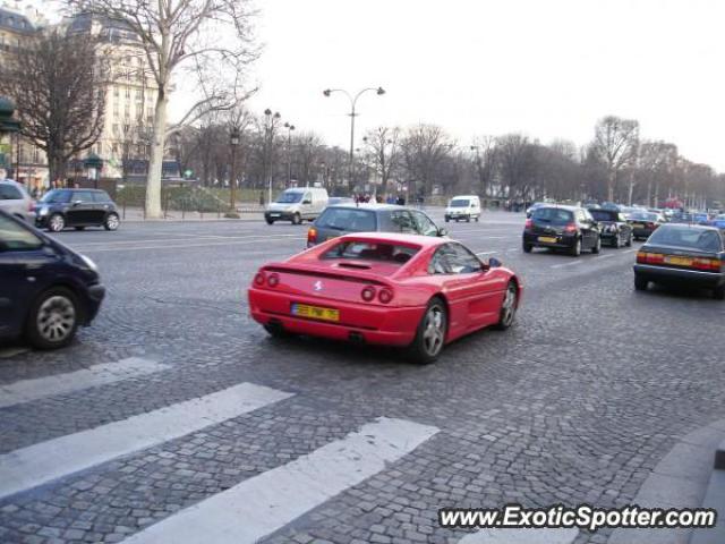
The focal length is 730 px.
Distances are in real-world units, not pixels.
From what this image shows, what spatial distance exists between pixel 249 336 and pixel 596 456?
438cm

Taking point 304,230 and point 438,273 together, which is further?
point 304,230

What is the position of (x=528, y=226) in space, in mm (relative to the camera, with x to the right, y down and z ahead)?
(5532, -1529, 24484)

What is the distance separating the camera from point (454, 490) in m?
4.27

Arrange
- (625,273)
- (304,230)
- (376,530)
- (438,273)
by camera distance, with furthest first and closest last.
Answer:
(304,230)
(625,273)
(438,273)
(376,530)

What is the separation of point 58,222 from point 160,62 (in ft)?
55.6

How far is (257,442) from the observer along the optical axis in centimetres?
486

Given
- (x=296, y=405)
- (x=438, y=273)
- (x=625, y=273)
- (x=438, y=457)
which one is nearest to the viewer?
(x=438, y=457)

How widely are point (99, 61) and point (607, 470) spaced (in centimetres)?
4816

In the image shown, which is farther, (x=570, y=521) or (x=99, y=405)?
(x=99, y=405)

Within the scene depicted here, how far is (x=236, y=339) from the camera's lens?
8070 millimetres

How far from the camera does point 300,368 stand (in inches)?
271

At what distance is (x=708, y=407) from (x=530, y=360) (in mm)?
1904

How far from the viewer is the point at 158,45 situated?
3938 cm

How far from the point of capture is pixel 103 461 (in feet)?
14.4

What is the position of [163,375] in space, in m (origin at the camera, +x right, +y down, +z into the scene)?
(-1.74, 0.91, 6.41)

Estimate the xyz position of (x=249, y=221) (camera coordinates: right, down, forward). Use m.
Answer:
(-6.57, -2.94, 42.84)

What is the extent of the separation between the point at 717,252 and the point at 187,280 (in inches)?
408

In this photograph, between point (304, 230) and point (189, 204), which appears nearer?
point (304, 230)

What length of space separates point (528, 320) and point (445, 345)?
3031 mm

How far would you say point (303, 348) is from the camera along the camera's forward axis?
777cm

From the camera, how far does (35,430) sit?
4.88 meters

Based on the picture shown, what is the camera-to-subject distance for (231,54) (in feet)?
133
